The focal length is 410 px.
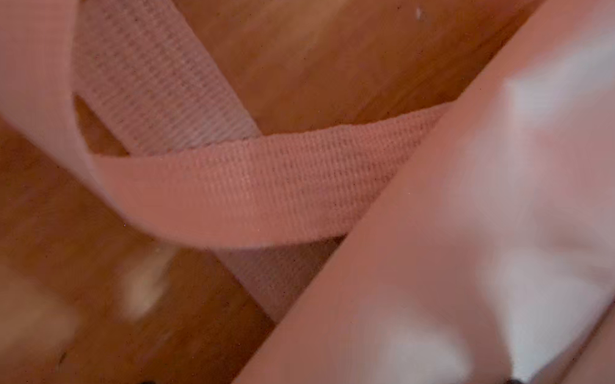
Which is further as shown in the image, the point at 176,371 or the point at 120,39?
the point at 176,371

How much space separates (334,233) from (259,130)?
31 millimetres

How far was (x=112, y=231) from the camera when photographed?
0.313 ft

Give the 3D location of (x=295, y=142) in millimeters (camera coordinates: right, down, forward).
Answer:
(-3, -12, 105)

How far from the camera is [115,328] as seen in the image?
10.1cm

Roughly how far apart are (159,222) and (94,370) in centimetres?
3.8

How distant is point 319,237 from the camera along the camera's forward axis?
0.349ft

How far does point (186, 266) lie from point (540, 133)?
0.093 m

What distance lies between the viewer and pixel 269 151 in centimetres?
10.3

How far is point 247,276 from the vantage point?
0.109 meters

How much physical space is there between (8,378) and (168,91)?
0.223 ft

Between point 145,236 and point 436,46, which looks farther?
point 436,46

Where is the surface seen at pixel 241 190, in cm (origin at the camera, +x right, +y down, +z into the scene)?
(-1.6, -0.1, 10.1)

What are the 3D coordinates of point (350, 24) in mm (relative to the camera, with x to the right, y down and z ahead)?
(12, -42, 107)

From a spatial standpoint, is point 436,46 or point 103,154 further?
point 436,46

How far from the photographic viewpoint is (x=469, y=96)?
0.100 metres

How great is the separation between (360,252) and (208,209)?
3.7 cm

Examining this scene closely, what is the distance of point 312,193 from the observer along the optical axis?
0.348ft

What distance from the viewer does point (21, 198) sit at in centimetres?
8.7

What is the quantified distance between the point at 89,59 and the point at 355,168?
66 millimetres

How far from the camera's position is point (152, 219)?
0.092 m
